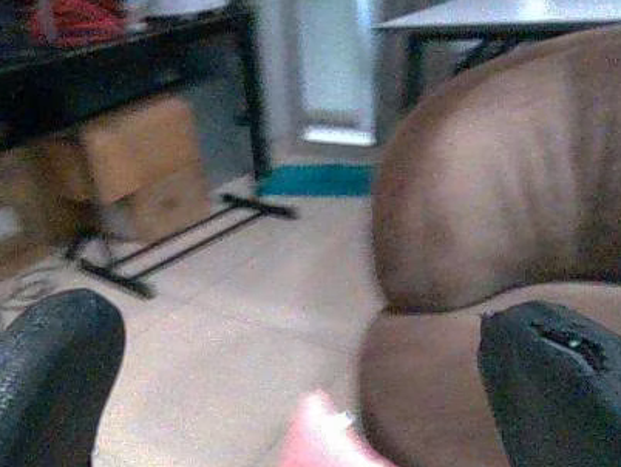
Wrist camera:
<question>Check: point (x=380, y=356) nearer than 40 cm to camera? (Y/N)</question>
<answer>N</answer>
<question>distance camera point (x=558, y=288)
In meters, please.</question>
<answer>approximately 1.006 m</answer>
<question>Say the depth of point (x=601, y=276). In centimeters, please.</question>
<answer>approximately 101.9 cm</answer>
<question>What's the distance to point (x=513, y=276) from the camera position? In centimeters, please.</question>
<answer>approximately 101.4 cm</answer>
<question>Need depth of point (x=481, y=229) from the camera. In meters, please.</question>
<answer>approximately 0.960 m</answer>
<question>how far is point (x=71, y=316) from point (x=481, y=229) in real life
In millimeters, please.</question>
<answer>approximately 922 mm</answer>
